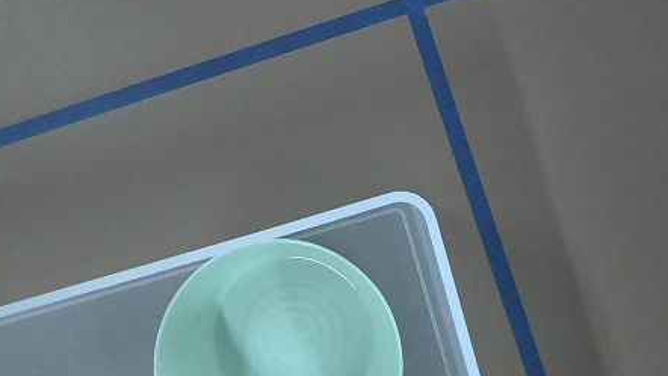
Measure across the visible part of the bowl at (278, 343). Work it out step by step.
True size ~ 12.6 cm
Edge pixels: (156, 344), (401, 344)
Size in pixels = 401 - 156 = 245 px
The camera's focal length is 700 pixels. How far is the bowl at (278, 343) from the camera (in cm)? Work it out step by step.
Distance from the camera = focal length * true size / size in pixels = 700 * 12.6 / 245 = 36.0 cm
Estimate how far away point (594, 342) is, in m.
0.380
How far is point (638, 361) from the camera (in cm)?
37.9
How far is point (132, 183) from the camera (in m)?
0.390
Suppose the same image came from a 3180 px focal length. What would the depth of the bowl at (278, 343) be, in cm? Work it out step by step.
Distance from the camera = focal length * true size / size in pixels = 3180 * 12.6 / 245 = 163.5 cm
